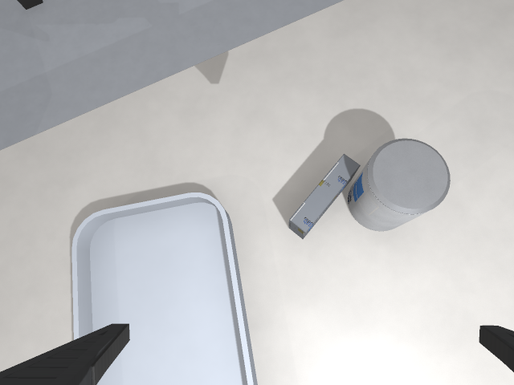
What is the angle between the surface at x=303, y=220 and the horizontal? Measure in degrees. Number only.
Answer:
0
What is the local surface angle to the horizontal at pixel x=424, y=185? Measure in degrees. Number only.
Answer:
0
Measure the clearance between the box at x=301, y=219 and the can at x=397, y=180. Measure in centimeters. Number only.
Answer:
0.5
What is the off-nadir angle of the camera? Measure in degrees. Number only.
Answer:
16
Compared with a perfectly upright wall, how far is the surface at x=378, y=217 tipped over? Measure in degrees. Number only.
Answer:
0
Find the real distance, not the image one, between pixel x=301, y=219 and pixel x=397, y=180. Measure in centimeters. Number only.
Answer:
10.3
